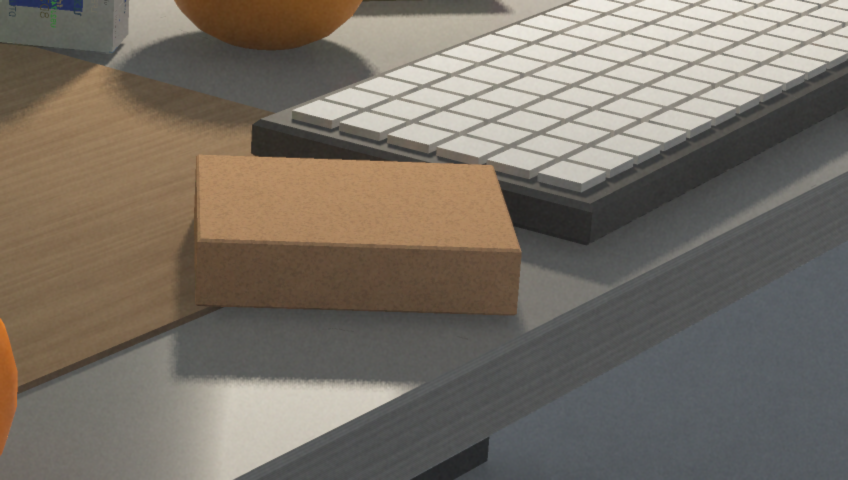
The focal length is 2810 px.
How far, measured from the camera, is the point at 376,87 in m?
0.97

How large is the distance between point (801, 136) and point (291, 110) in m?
0.19

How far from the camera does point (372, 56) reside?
1.08 meters

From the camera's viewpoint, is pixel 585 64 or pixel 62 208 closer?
pixel 62 208

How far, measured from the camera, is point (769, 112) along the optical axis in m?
0.98

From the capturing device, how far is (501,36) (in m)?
1.05

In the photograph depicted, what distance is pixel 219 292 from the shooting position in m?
0.81

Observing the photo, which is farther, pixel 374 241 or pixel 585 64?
pixel 585 64

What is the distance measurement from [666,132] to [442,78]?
0.09 m

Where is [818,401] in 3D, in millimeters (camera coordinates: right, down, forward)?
(356, 146, 2531)

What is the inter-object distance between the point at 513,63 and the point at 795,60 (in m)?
0.11

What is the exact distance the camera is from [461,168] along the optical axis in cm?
88.0

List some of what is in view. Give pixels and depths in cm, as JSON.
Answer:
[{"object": "box", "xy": [353, 236], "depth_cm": 81.4}]

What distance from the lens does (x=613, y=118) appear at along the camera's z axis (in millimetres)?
954

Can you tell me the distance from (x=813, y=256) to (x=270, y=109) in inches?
7.85

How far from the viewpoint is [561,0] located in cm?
117.4

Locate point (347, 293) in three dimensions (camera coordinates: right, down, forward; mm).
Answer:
(-22, 15, 813)

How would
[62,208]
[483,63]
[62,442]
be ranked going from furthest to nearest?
[483,63]
[62,208]
[62,442]
